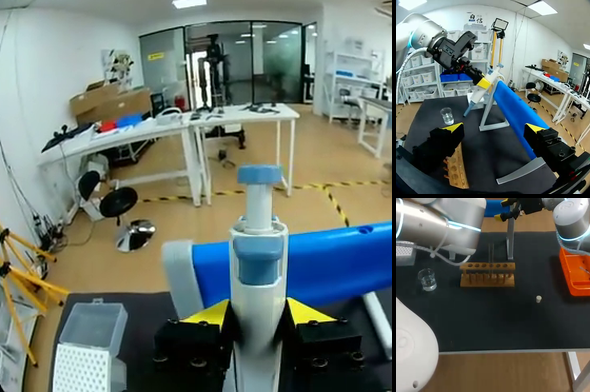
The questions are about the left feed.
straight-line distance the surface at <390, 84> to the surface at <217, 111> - 7 ft.
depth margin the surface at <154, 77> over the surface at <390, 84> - 11 ft.
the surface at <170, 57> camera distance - 16 ft.
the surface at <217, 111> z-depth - 6 ft.
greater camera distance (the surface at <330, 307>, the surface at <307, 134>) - The surface at <307, 134>.
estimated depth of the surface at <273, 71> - 15 ft.
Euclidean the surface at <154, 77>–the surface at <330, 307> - 19 ft.
